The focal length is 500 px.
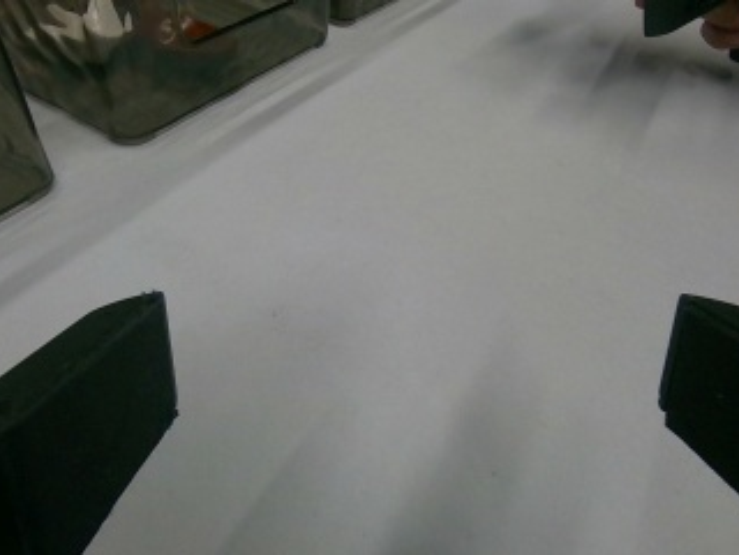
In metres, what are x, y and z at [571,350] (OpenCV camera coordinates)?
(0.069, 0.025, 0.172)

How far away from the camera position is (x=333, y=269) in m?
0.180

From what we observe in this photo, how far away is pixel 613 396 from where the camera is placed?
16.2 cm

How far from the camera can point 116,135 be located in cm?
20.4

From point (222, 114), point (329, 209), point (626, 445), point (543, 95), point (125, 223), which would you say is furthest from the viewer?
point (543, 95)

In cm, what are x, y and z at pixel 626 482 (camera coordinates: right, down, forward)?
(7.4, 5.9, 14.3)

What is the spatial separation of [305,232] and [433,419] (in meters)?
0.085

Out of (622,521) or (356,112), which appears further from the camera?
(356,112)

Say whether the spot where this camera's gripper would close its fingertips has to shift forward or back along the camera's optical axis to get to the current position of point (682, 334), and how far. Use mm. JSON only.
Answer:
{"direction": "back", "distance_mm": 34}

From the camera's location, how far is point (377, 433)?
5.59 inches

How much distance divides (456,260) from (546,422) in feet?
0.223

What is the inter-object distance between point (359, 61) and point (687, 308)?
0.832 feet

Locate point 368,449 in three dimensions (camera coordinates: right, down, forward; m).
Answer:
(0.000, 0.048, 0.139)

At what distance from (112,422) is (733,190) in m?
0.296

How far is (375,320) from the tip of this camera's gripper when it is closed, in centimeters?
5.6

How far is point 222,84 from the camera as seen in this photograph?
0.234 metres

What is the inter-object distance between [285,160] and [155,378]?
152 millimetres

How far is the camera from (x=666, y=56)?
0.365 metres

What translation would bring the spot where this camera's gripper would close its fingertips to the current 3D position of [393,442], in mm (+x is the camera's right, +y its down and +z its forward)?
(-3, 39, 28)

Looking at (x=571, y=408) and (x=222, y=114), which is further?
(x=222, y=114)

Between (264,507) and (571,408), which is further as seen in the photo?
(571,408)

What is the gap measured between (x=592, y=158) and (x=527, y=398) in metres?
0.155

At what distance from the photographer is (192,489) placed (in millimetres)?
125

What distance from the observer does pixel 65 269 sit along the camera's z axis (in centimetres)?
16.3

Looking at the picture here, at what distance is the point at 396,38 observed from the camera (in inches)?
12.50

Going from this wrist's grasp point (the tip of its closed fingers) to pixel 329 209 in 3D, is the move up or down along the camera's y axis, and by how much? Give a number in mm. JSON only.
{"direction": "up", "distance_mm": 35}

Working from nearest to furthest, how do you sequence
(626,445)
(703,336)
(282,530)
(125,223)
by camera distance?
(703,336), (282,530), (626,445), (125,223)
